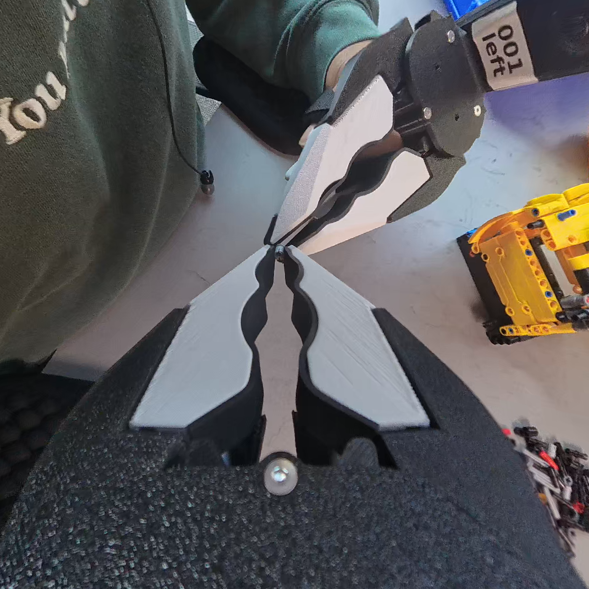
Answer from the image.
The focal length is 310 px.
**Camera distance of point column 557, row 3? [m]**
0.124 m.

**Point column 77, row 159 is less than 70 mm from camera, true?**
No.

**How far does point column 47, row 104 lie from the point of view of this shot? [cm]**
13.0 cm.

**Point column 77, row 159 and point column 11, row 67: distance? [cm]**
4.5 cm.

